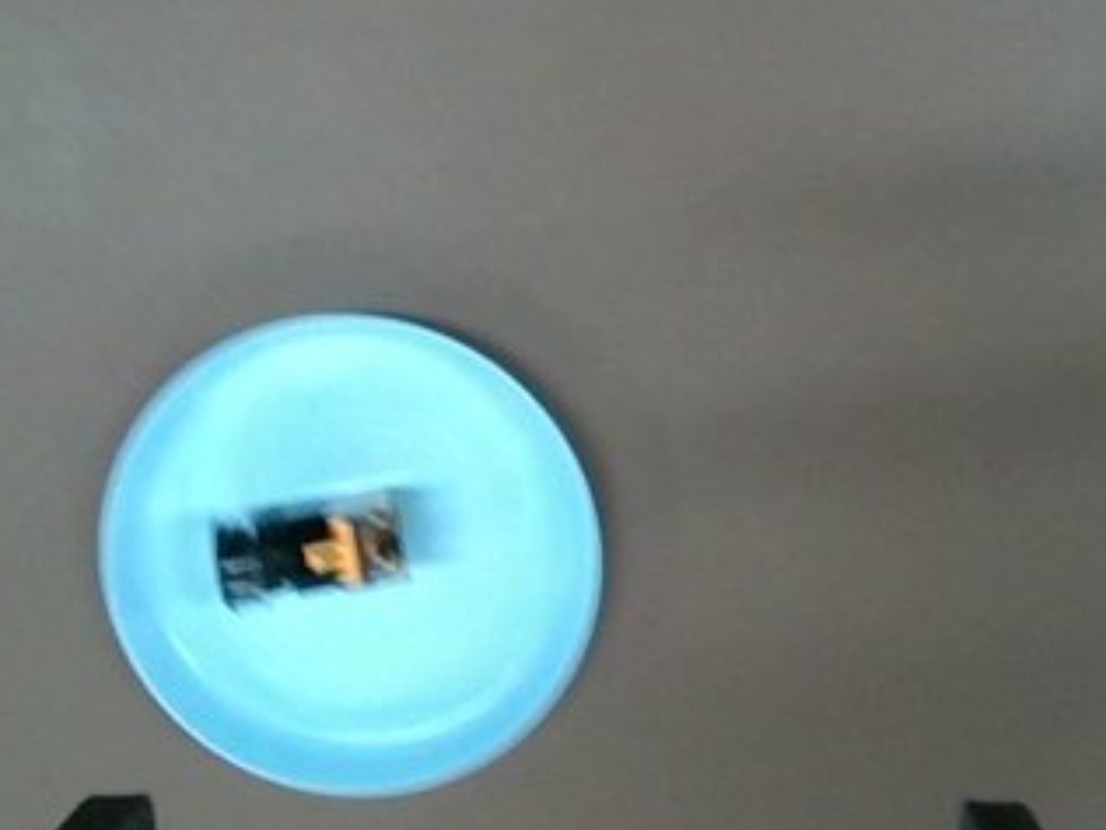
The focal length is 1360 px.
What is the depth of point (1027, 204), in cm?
51.4
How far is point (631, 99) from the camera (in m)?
0.50
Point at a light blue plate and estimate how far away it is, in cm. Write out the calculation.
Location: (390, 688)
Endpoints: (103, 555), (600, 555)
Size in the image = 600 - 103 = 497 px
Actual size ~ 18.6 cm
Distance from the camera = focal length * actual size / size in the image = 1360 * 18.6 / 497 = 50.9 cm
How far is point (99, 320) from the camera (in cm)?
50.8
